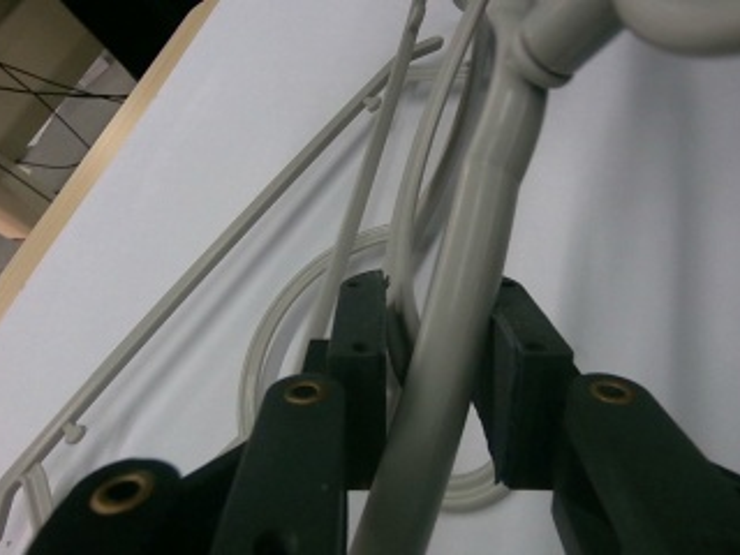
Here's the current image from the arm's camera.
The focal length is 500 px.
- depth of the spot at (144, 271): 12.7 in
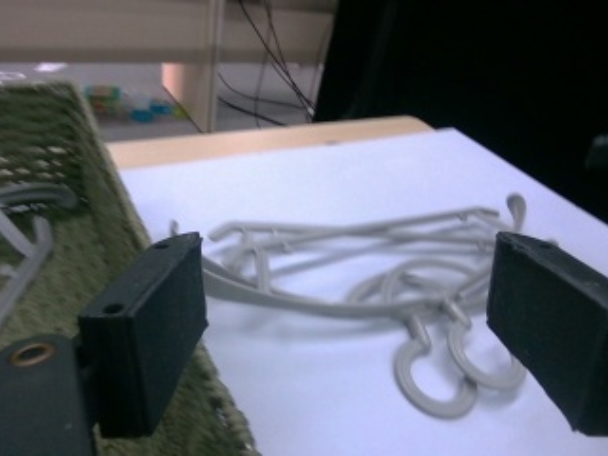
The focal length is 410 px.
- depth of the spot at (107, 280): 12.9 in
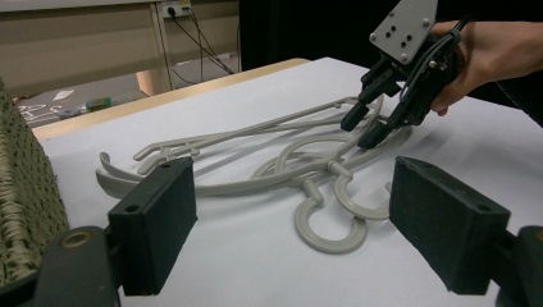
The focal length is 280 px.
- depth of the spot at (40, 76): 52.6 in
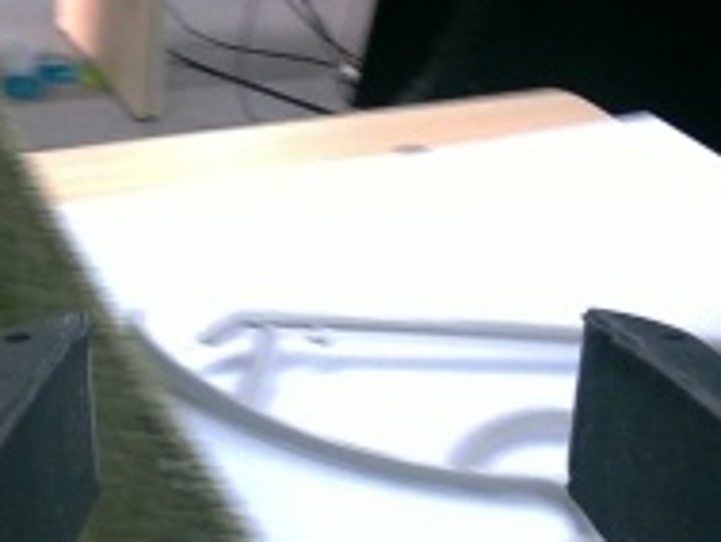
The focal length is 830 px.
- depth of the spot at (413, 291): 19.5 in
